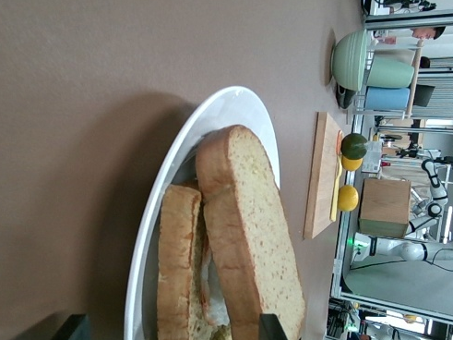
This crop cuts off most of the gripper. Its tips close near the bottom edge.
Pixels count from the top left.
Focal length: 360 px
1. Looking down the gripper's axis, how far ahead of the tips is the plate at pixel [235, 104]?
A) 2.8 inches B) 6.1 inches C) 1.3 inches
A) 2.8 inches
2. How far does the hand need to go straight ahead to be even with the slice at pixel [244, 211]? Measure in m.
0.015 metres
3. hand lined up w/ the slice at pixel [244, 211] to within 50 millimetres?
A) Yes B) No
B) No
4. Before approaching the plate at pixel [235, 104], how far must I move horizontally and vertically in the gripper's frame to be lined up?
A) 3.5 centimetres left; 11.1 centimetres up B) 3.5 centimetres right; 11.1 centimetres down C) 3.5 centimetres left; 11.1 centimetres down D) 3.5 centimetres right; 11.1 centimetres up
D) 3.5 centimetres right; 11.1 centimetres up
